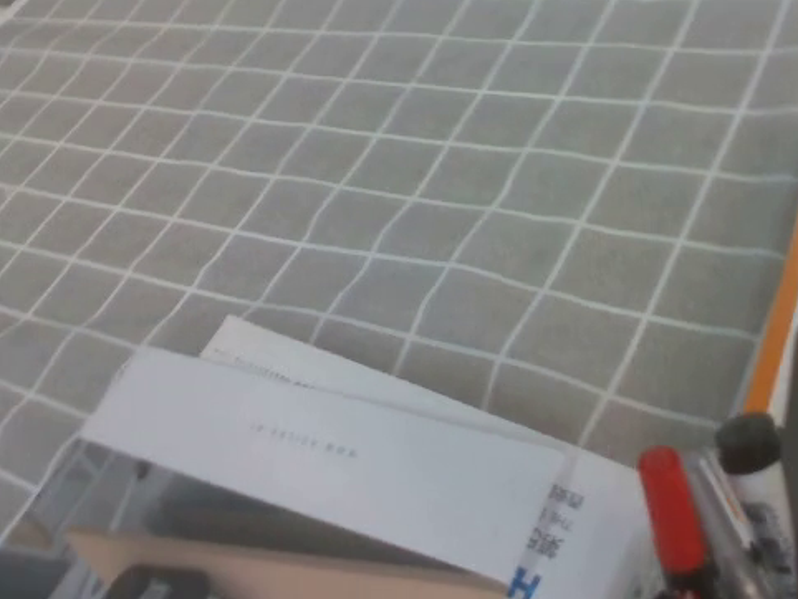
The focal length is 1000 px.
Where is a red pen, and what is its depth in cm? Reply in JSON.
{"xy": [681, 545], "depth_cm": 21.0}
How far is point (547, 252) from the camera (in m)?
0.443
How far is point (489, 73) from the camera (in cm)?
54.5
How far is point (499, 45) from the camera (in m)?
0.559
